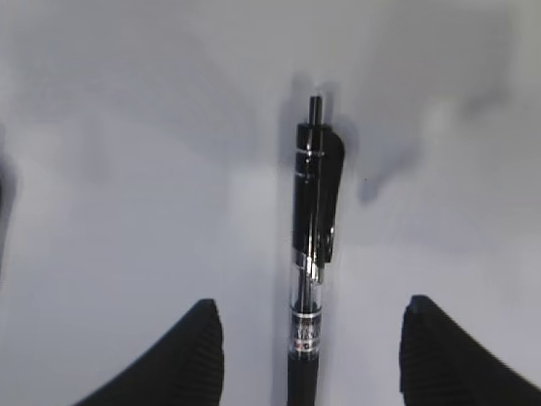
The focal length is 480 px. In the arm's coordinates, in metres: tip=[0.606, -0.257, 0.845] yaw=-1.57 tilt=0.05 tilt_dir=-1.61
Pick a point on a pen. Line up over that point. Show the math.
Pen: at (312, 289)
Going straight down, the gripper lands at: (300, 233)
Offset right in the image: about 0.004 m
Offset up in the image: about -0.021 m
Image right, in the arm's axes = (cos(yaw), sin(yaw)) = (cos(-1.57), sin(-1.57)) = (0.001, -1.000)
Image up, in the arm's axes = (-sin(yaw), cos(yaw)) = (1.000, 0.001)
Move = offset right * image right + offset up * image up = 0.004 * (0.001, -1.000) + (-0.021) * (1.000, 0.001) = (-0.021, -0.004) m
Goal = tip + move = (0.606, -0.257) + (-0.021, -0.004) = (0.585, -0.261) m
Length of the move = sqrt((-0.021)^2 + (-0.004)^2) = 0.021 m
Already lined up (within 0.02 m)? 0.021 >= 0.02, so no
